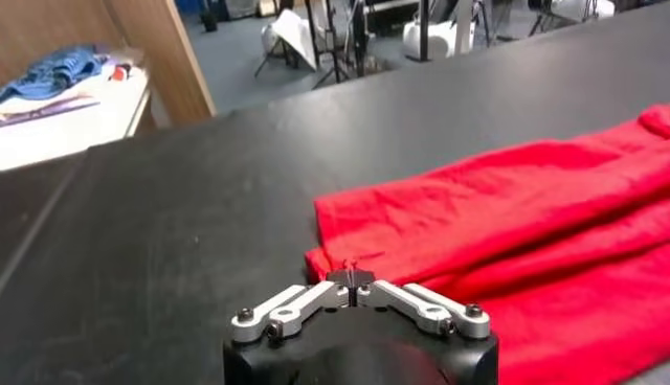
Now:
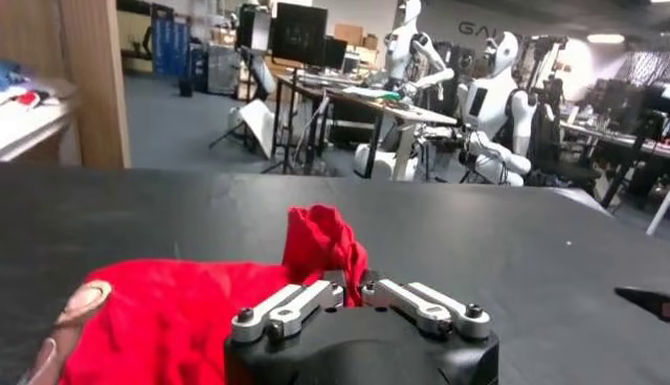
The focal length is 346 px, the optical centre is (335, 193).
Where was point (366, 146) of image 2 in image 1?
[415, 25]
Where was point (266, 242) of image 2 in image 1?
[400, 139]
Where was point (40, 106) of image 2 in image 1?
[129, 78]
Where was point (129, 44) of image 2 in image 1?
out of view
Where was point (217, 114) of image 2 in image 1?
[249, 39]
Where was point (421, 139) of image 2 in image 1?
out of view
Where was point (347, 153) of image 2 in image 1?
[392, 39]
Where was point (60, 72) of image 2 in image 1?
[119, 40]
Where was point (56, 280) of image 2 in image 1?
[257, 211]
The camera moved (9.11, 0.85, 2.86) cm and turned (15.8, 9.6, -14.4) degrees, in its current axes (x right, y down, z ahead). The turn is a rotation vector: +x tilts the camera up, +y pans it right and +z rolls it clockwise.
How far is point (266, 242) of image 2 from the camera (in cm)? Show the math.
Match in image 1: (400, 139)
Lens distortion: small
Corrected for the turn = (400, 139) rotated by (-15.8, -9.6, 14.4) degrees = (341, 245)
Shift in x = 341 - 266 = 75 px
Pixels from centre = 341 - 335 = 6 px
Depth = (focal length × move right - pixels from centre × move ahead) / shift = (346 × 9.11 - 6 × 2.86) / 75 = (3152.06 - 17.16) / 75 = 3134.9 / 75 = 41.8 cm
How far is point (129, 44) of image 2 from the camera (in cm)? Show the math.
Match in image 1: out of view, so can't triangulate
Depth by eye ≈ 639.8 cm
